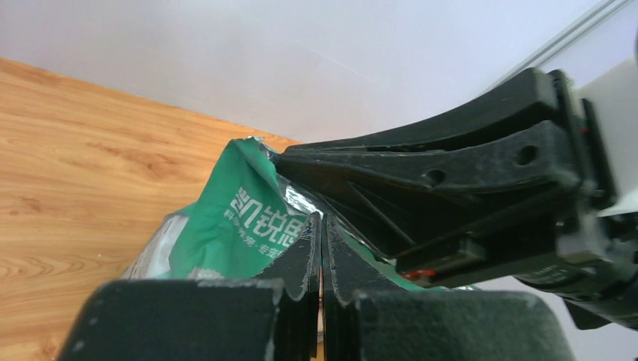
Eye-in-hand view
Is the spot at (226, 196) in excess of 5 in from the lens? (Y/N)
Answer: Y.
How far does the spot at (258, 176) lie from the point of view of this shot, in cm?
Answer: 18.3
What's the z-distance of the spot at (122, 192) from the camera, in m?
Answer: 0.475
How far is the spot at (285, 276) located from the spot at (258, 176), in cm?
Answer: 11.0
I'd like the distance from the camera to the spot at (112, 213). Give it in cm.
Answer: 45.1
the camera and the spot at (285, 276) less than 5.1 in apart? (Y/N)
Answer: Y.
